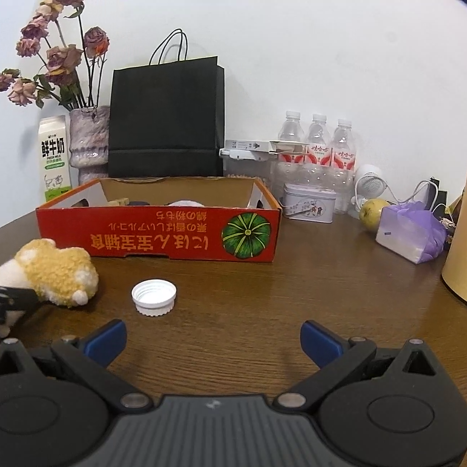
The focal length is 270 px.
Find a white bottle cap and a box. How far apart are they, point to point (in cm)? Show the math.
White bottle cap: at (155, 295), depth ≈ 23.5 cm
Box: at (236, 226), depth ≈ 30.9 cm
Gap across the image ≈ 10.6 cm
Depth gap = 30.9 - 23.5 = 7.4 cm
Total distance = √(gap across the image² + depth gap²) = √(10.6² + 7.4²) = 12.9 cm
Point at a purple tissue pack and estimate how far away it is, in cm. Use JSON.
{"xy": [410, 231], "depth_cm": 34.3}
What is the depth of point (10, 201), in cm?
78.2
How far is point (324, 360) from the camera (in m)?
0.102
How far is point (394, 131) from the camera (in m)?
0.495
